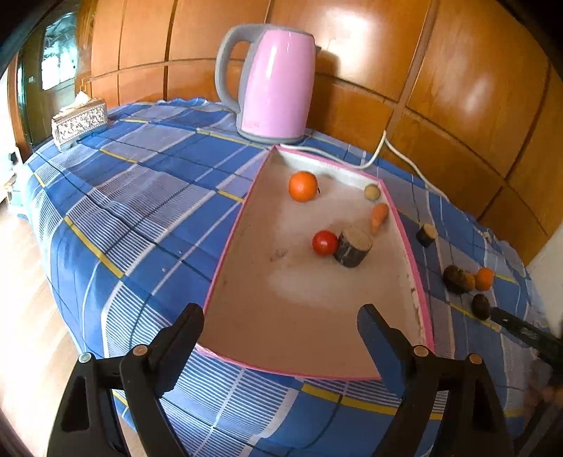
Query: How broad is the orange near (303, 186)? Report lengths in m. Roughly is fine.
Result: Roughly 0.04 meters.
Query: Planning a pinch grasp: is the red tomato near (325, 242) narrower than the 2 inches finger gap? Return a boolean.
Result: True
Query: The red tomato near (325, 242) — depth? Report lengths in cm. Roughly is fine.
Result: Roughly 20 centimeters from the viewpoint.
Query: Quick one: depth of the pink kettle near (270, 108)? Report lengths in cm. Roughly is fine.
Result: Depth: 33 centimeters.
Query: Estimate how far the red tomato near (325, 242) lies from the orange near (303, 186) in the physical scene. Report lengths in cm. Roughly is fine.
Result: I get 8 centimeters.
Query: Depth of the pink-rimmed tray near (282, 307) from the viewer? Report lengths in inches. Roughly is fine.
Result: Close to 7 inches.
